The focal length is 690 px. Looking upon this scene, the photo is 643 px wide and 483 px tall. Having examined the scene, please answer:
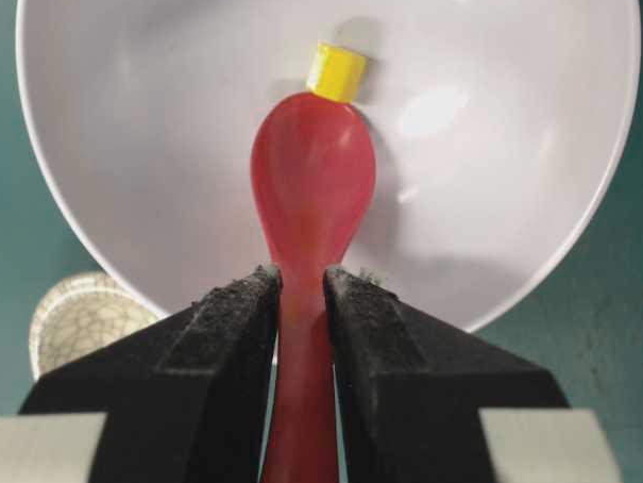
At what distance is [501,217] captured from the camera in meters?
0.19

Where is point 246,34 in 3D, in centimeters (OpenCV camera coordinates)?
(-2.3, -6.4, 21.3)

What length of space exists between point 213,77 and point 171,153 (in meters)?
0.03

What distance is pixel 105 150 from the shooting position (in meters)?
0.19

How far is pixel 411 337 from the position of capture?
0.10 meters

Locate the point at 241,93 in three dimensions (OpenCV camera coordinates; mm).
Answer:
(-25, -46, 216)

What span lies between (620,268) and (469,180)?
7.4 cm

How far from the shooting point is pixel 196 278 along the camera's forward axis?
0.646ft

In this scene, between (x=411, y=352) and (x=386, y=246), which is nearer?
(x=411, y=352)

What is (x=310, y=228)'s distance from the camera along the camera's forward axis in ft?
0.59

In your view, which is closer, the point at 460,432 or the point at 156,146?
the point at 460,432

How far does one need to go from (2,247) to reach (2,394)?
0.07 metres

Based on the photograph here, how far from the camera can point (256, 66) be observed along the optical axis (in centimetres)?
21.5

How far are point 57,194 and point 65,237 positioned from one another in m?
0.09

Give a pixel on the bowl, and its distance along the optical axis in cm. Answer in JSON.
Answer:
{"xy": [509, 201], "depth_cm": 19.4}

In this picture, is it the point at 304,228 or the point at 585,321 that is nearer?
the point at 304,228

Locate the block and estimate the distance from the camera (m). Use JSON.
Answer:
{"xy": [336, 72], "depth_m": 0.202}

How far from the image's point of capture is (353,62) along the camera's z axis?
20.1cm

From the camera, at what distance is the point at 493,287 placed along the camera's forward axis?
0.18 m
